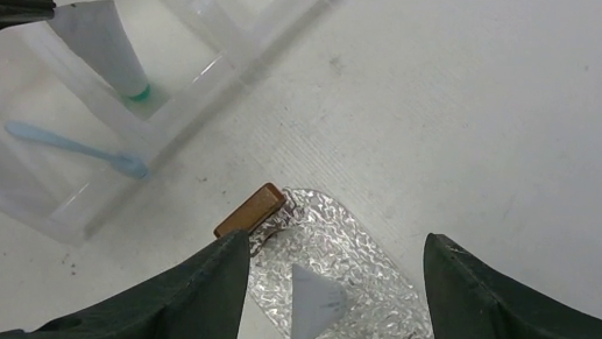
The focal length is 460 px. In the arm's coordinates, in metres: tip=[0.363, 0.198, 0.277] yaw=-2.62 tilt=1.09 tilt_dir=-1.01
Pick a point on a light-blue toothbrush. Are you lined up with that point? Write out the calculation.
Light-blue toothbrush: pixel (78, 147)
Where the gripper would land if lowered vertically: (358, 272)
Gap right in the picture ≈ -0.281 m
Gap up in the picture ≈ 0.122 m
Picture right, in the arm's axes = (cos(yaw), sin(yaw)) = (cos(-2.62), sin(-2.62)) = (-0.867, -0.498)
Picture up, in the arm's axes = (-sin(yaw), cos(yaw)) = (0.498, -0.867)
Move = gap right · picture right + gap up · picture up = -0.281 · (-0.867, -0.498) + 0.122 · (0.498, -0.867) = (0.304, 0.034) m
New position = tip + move = (0.363, 0.198) + (0.304, 0.034) = (0.667, 0.232) m
Length of the move = √(0.304² + 0.034²) = 0.306 m
Lined up (within 0.02 m)? 0.306 ≥ 0.02, so no
